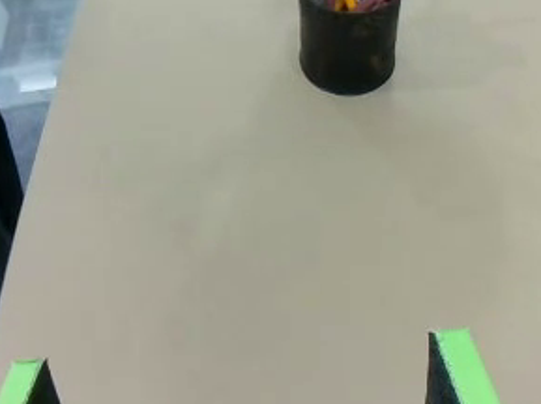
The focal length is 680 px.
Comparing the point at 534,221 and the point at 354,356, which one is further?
the point at 534,221

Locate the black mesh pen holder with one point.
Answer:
[349,17]

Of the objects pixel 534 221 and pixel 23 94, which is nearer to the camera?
pixel 534 221

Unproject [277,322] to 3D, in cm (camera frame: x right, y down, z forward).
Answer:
(0.6, 8.4, 46.9)

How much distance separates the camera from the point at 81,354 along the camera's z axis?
0.464 meters

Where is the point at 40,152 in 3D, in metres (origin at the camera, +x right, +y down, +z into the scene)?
(-0.192, -0.041, 0.545)

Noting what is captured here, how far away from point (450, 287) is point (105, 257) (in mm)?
253

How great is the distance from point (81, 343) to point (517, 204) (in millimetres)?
340

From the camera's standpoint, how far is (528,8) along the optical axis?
58.7 centimetres

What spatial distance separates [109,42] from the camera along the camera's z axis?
1.957ft

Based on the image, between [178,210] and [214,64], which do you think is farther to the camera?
[214,64]

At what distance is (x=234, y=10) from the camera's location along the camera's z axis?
604 millimetres

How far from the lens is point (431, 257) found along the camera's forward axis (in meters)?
0.483

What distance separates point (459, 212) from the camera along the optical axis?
1.635 feet

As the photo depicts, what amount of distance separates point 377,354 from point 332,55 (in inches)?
8.93

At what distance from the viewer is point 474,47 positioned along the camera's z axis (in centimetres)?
56.9

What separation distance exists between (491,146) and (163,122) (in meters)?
0.266

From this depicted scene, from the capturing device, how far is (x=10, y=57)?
175.4cm
